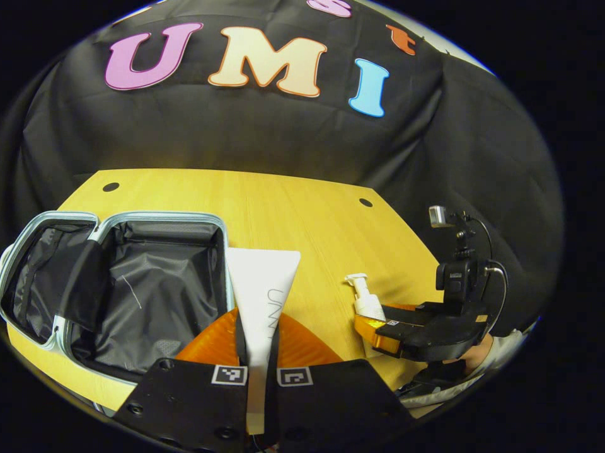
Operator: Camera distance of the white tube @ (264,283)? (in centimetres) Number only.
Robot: 12.7
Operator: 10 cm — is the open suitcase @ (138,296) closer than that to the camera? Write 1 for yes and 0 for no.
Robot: 0
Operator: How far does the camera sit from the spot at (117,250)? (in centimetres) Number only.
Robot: 24.1
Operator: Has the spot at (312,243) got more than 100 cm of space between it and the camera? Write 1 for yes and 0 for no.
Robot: 0
